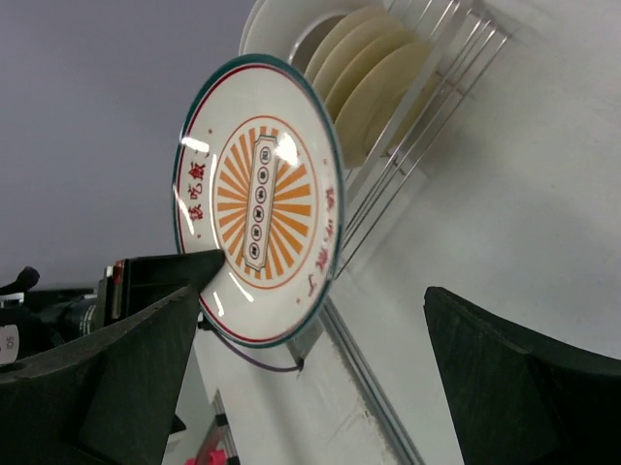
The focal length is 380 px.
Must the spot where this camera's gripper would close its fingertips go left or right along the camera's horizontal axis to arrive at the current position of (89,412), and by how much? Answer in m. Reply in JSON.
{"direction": "left", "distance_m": 0.043}

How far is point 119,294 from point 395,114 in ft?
0.924

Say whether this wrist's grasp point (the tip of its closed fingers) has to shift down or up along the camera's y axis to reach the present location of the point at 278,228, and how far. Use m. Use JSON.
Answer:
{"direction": "up", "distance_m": 0.028}

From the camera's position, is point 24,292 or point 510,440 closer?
point 510,440

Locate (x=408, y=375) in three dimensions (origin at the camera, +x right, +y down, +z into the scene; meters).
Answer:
(0.115, 0.174, 0.471)

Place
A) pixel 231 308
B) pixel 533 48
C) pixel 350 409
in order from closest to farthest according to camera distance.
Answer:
pixel 231 308 → pixel 533 48 → pixel 350 409

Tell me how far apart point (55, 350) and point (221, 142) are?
0.228m

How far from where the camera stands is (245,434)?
86.6 centimetres

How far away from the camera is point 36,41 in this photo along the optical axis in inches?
20.59

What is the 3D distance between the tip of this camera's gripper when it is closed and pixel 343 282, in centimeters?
43.6

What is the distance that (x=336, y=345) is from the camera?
0.585m

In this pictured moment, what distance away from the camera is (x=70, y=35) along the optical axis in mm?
534

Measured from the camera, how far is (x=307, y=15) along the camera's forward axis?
15.18 inches

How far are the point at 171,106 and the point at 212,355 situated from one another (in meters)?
0.687

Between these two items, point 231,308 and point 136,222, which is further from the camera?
point 136,222

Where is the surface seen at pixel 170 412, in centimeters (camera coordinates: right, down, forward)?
(-4.5, 5.5, 11.7)

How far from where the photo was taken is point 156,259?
318 millimetres

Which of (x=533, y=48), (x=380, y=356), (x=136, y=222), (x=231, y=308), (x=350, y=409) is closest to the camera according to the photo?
(x=231, y=308)

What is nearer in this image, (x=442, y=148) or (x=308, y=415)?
(x=442, y=148)

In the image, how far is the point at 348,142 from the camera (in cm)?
37.8

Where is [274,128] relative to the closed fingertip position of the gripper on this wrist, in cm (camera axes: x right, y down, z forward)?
(-2.5, -9.2, 9.7)

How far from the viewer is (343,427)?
0.566 metres

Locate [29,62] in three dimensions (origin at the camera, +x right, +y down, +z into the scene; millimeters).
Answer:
(-405, -245, 536)

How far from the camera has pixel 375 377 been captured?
1.702ft

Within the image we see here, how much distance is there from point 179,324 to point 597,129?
0.350m

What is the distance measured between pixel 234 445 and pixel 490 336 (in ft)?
3.230

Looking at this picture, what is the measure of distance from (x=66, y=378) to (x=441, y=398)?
1.428ft
